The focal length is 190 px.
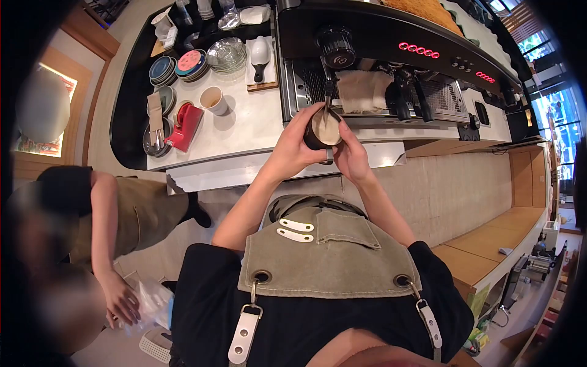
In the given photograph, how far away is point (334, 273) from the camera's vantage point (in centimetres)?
23.0

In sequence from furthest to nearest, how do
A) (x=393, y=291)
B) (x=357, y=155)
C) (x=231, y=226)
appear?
(x=231, y=226) → (x=357, y=155) → (x=393, y=291)

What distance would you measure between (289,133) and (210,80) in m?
0.513

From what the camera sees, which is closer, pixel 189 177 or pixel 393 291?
pixel 393 291

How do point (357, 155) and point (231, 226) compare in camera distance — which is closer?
point (357, 155)

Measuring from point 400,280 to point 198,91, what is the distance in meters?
0.812

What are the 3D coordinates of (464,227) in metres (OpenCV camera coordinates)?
(1.980, 0.513, 1.598)

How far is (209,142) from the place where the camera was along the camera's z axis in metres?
0.572

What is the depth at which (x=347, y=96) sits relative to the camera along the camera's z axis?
1.484ft

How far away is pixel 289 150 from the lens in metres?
0.319

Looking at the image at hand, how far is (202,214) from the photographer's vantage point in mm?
1464

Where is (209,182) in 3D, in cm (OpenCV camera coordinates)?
(-34.3, -0.9, 65.1)

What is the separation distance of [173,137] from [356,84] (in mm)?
585

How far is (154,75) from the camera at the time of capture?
484 millimetres

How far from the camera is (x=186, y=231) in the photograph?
1378 mm

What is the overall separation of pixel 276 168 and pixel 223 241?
19.4cm

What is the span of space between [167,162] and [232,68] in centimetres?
42.5

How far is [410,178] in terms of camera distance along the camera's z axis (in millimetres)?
1542

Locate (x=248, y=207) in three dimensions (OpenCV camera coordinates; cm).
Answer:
(-10.2, 4.3, 35.0)

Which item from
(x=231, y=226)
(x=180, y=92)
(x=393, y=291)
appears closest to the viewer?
(x=393, y=291)

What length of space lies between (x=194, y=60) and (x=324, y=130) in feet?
2.001

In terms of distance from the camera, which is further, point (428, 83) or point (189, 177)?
point (189, 177)

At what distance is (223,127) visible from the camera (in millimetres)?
575
